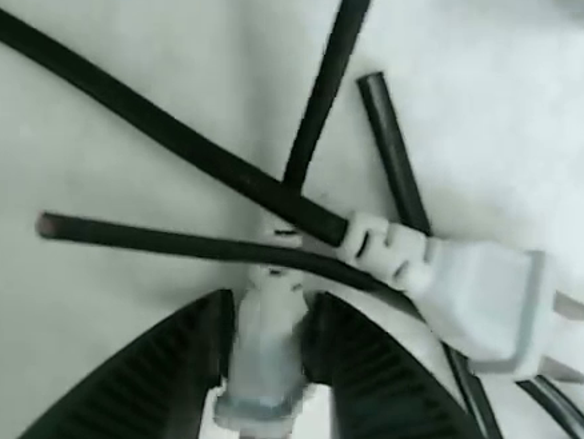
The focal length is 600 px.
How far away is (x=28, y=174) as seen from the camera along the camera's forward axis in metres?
0.117

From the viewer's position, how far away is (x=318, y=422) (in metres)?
0.139

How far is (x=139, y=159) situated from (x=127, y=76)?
0.016 m

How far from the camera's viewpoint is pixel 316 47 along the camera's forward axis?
109mm

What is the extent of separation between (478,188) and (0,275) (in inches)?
3.89

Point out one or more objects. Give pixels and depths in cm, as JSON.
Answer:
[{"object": "small pale plug", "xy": [263, 364], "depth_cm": 11.3}]

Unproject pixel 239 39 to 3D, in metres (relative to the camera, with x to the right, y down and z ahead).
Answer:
(-0.009, -0.032, 0.108)

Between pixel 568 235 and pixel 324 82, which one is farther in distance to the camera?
pixel 568 235

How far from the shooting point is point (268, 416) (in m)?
0.111

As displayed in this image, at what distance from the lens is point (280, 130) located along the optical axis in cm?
11.5

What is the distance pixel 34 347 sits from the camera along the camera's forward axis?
0.131 m

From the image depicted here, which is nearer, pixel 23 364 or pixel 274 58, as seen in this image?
pixel 274 58

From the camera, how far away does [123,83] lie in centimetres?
10.7

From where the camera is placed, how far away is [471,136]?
11.5 centimetres

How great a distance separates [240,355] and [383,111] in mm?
52

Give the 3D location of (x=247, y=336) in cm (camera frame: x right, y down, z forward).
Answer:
(-0.8, 2.2, 11.5)

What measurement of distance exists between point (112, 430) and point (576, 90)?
0.320 feet

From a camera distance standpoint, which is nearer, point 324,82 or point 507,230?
point 324,82
